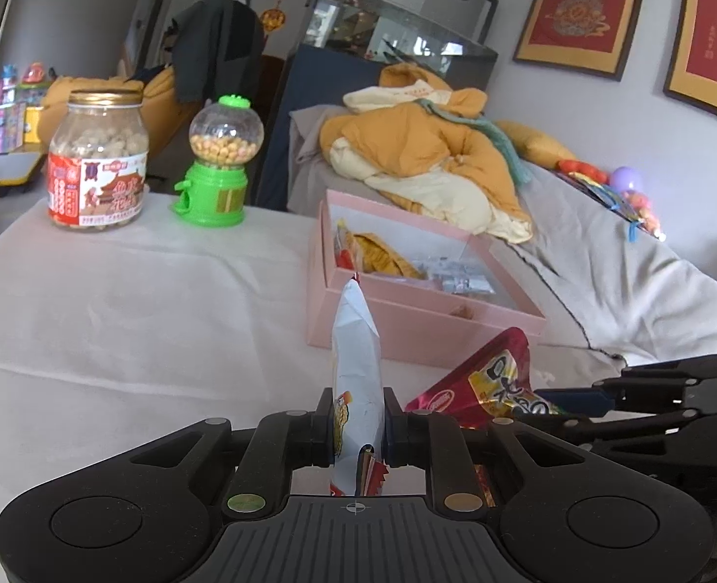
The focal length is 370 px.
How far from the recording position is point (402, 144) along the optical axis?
105.5 centimetres

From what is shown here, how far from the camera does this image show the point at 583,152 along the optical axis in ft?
3.824

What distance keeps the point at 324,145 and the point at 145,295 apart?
112.4cm

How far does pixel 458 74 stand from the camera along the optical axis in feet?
5.507

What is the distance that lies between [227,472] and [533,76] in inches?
75.30

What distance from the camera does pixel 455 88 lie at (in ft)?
5.612

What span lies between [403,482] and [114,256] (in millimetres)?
304

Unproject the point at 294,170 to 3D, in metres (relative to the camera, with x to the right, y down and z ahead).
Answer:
(-0.276, -0.528, 1.539)

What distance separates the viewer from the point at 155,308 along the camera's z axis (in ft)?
0.816

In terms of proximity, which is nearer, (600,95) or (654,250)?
(654,250)

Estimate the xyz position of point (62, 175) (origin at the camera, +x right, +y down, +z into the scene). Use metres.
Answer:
(-0.290, -0.119, 0.262)

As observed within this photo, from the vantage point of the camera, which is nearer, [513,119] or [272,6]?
[513,119]

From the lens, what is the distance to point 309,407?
0.731ft

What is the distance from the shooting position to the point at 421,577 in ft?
0.133

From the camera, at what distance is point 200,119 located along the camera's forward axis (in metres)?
0.353

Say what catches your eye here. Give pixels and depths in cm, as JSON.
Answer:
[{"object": "green gumball machine", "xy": [218, 165], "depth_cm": 37.8}, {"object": "labelled peanut jar", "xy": [100, 160], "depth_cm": 27.3}, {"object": "pink box", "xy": [422, 322], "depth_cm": 27.6}, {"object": "white snack packet", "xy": [356, 361], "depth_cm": 11.5}]

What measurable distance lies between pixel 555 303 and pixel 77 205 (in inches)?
36.71

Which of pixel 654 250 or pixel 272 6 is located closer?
pixel 654 250
